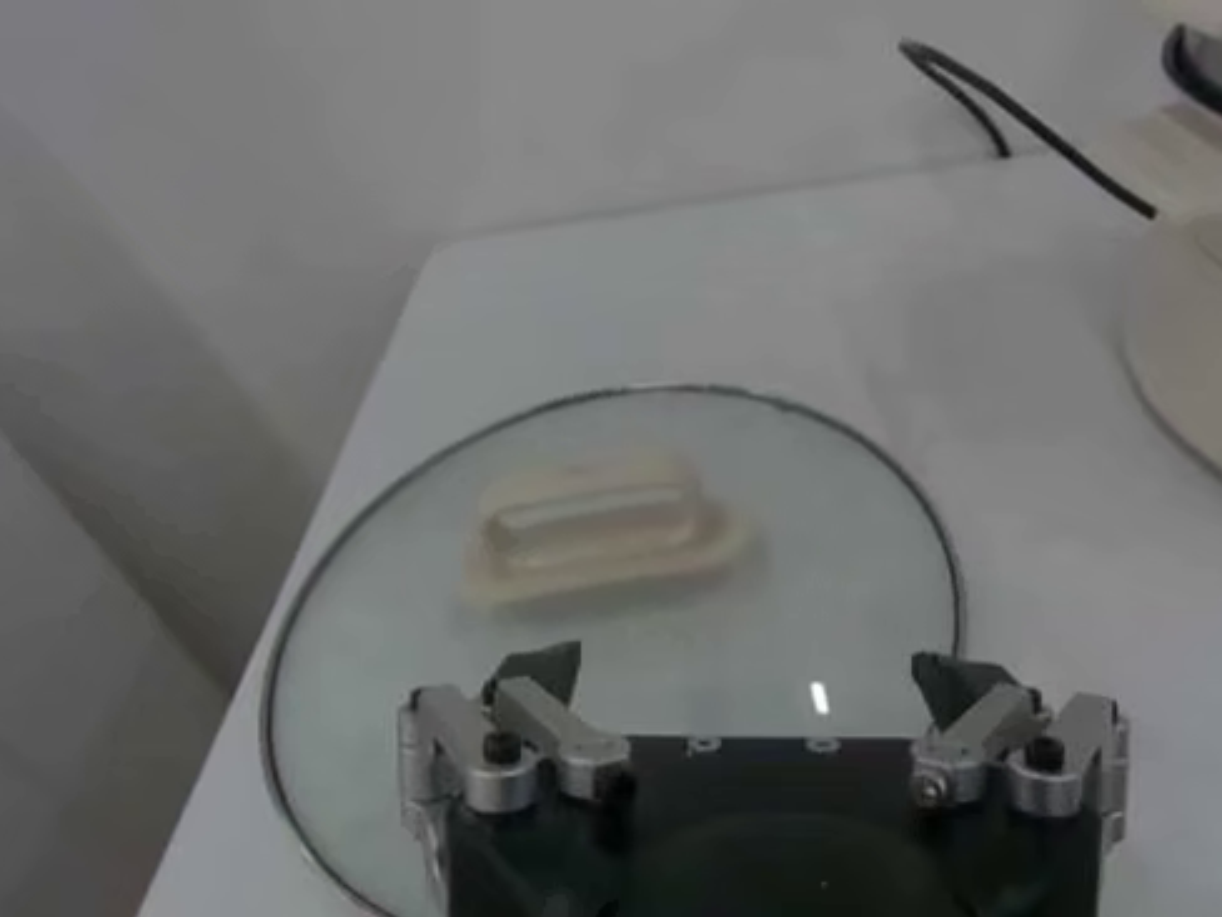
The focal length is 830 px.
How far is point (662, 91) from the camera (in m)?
0.56
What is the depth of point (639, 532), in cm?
30.9
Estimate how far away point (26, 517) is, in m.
0.54
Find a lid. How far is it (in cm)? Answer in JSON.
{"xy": [682, 527], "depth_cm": 31.0}
